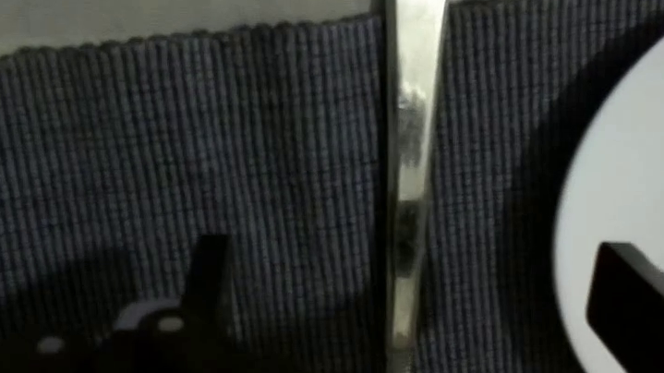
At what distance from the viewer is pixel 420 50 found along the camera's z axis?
0.17m

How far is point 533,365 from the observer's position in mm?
201

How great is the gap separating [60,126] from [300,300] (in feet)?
0.26

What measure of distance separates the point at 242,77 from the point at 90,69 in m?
0.04

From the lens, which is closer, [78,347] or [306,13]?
[78,347]

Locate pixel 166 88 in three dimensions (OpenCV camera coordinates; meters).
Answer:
(-0.042, -0.025, 0.168)

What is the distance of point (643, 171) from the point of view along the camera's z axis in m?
0.19

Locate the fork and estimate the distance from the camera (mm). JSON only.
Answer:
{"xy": [413, 129], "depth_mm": 179}

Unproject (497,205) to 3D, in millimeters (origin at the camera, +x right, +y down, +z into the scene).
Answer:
(45, 5, 190)

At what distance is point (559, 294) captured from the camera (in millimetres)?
187

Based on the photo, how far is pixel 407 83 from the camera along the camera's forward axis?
177mm

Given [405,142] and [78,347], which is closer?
[78,347]

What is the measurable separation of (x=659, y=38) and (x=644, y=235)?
0.05 meters

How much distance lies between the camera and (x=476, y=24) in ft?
0.58

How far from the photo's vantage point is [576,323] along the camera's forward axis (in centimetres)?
18.9

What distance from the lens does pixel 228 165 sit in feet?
0.58

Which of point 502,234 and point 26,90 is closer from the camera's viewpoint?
point 26,90

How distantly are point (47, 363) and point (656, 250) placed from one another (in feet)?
0.53
